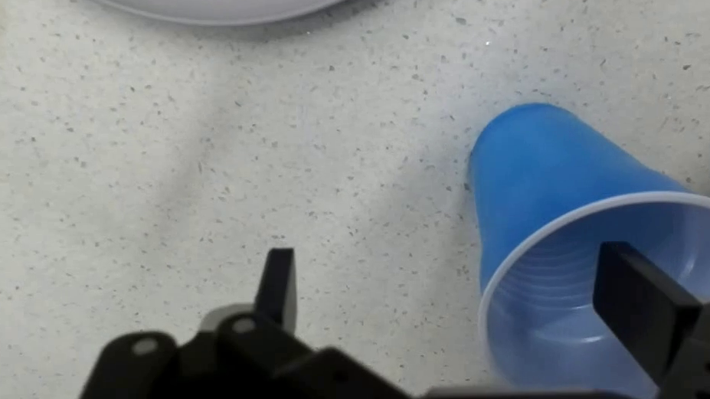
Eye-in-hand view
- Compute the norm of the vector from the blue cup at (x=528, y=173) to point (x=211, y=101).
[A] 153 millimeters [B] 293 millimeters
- A
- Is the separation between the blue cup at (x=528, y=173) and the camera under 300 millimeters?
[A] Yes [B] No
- A
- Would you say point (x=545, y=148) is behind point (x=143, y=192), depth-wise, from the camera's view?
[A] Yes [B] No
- B
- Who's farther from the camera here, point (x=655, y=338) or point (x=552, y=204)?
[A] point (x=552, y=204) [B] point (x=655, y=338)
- A
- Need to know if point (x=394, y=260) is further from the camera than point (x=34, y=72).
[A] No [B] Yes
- B
